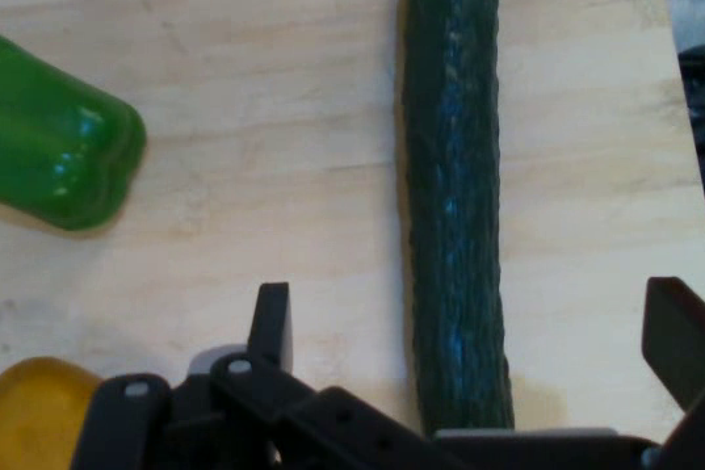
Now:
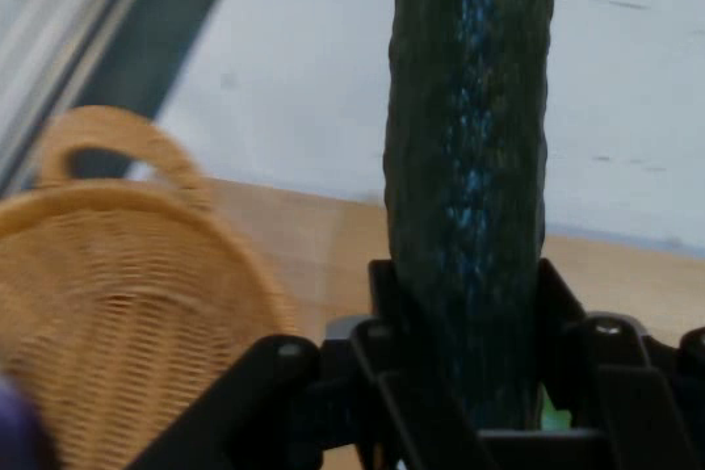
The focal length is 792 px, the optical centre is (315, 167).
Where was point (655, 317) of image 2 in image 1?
out of view
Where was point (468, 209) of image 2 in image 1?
moved
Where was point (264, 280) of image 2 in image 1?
out of view
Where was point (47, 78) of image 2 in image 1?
out of view
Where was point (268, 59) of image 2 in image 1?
out of view
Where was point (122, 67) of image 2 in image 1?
out of view
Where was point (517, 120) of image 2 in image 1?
moved
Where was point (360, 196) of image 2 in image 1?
out of view
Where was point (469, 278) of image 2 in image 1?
moved
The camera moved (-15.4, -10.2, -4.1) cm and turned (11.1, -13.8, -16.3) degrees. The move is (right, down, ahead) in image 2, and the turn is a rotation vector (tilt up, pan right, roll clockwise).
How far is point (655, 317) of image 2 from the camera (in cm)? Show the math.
Same point in image 1: out of view, so can't triangulate
Depth ≈ 44.5 cm
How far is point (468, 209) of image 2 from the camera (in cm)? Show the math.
Same point in image 1: it moved, so can't triangulate
Depth ≈ 15.3 cm
